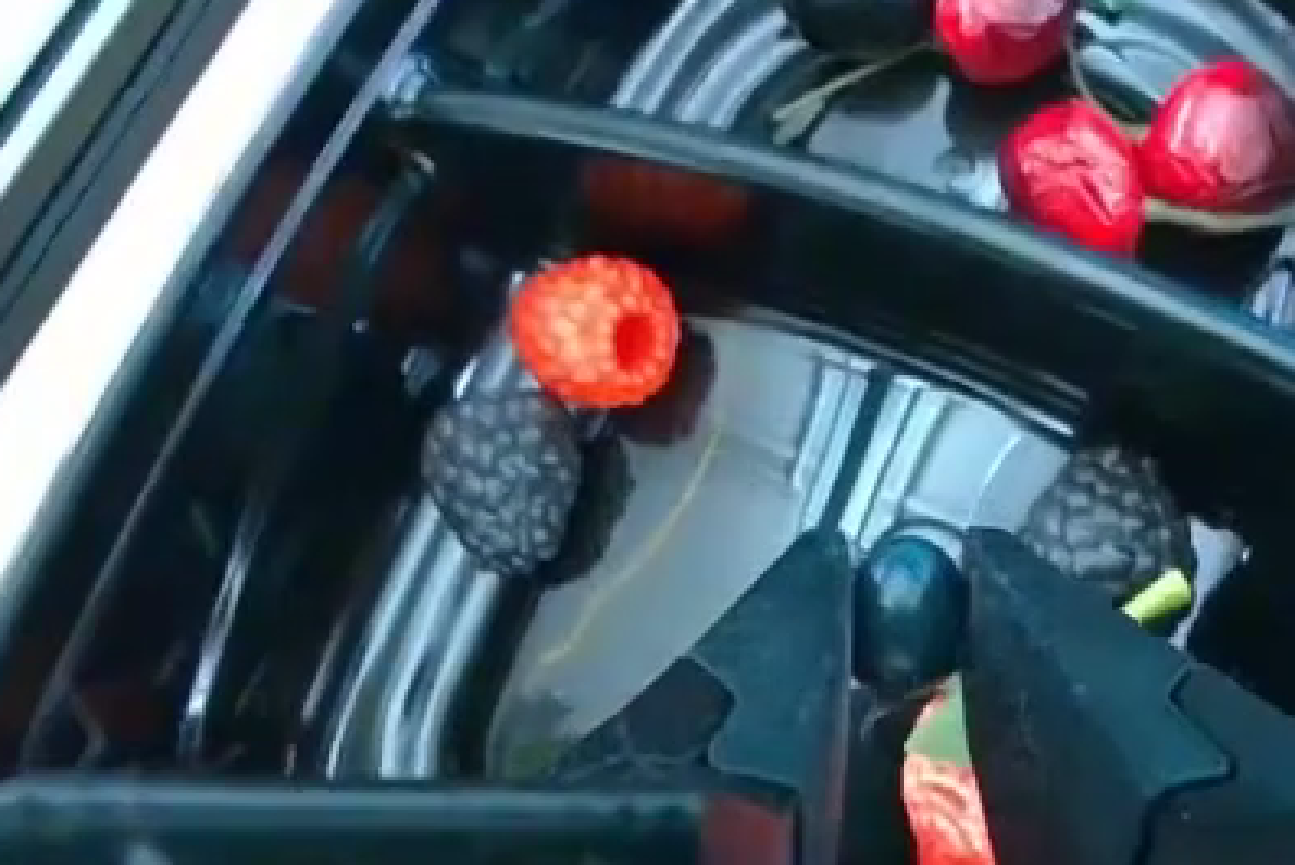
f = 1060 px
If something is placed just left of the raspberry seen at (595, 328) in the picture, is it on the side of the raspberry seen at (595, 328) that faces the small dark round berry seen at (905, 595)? no
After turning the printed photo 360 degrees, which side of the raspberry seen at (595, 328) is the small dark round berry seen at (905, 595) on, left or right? right
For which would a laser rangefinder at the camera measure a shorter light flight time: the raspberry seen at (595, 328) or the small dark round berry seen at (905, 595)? the small dark round berry
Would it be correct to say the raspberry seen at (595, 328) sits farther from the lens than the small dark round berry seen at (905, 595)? yes
